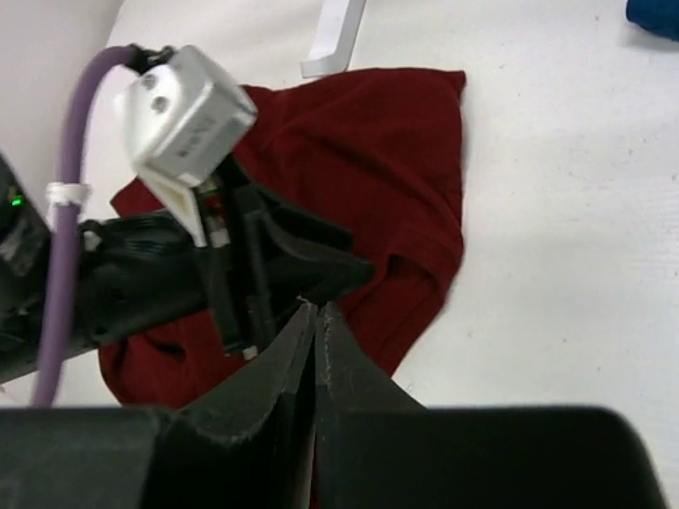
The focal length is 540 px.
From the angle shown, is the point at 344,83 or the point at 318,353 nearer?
the point at 318,353

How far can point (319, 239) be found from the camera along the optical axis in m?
0.331

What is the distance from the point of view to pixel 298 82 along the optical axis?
48.1 centimetres

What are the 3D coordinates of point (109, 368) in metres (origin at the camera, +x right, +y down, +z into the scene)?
(-0.212, 0.105, 0.492)

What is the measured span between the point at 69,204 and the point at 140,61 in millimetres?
66

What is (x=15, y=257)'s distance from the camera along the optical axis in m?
0.187

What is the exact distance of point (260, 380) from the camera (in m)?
0.091

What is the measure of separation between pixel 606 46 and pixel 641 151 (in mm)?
73

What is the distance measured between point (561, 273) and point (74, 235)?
235 mm

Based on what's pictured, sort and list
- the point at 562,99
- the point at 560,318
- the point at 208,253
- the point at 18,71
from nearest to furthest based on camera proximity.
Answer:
the point at 208,253, the point at 560,318, the point at 562,99, the point at 18,71

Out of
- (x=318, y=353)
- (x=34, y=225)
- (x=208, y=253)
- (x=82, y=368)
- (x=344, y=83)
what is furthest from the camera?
(x=82, y=368)

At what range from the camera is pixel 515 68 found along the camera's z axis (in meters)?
0.342

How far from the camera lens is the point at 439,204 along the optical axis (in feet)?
1.083

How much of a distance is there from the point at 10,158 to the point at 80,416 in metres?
0.877

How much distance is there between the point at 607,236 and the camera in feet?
0.910

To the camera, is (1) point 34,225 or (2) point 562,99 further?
(2) point 562,99

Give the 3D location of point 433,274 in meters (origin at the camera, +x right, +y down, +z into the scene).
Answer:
(0.056, 0.012, 0.318)

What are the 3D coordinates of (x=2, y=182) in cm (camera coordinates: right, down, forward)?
(-11.7, -2.5, 18.3)

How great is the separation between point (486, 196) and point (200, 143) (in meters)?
0.194

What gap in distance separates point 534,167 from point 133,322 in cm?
23.5

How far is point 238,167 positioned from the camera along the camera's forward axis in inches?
10.60

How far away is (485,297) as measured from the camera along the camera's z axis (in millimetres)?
310
